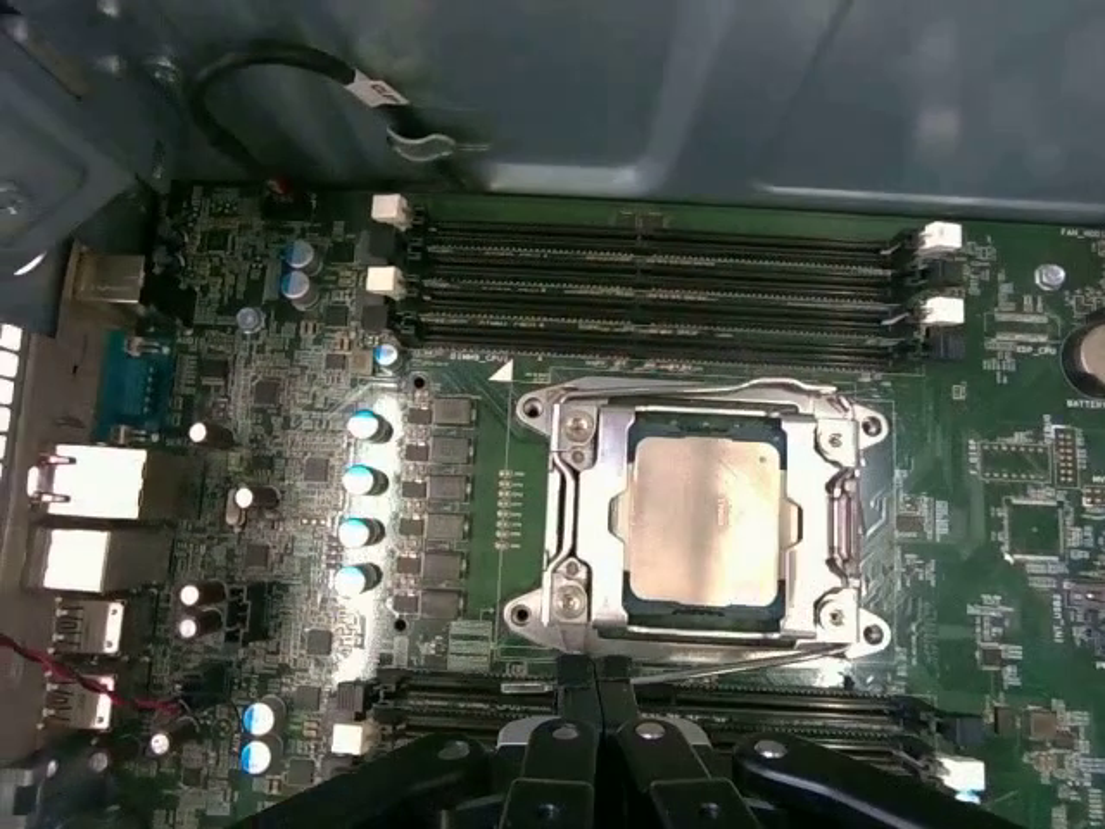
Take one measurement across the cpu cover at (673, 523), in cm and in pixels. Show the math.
True span ≈ 8.2 cm
Edge pixels: (547, 523), (858, 525)
Span in pixels = sqrt((858 - 547)^2 + (525 - 523)^2) = 311 px
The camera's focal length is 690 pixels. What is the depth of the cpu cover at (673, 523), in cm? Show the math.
Depth = focal length * true span / span in pixels = 690 * 8.2 / 311 = 18.2 cm
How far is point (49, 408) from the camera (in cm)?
16.2
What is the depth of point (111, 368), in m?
0.18
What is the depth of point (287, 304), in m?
0.20
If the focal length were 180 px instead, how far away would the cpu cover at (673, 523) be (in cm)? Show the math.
Depth = focal length * true span / span in pixels = 180 * 8.2 / 311 = 4.7 cm
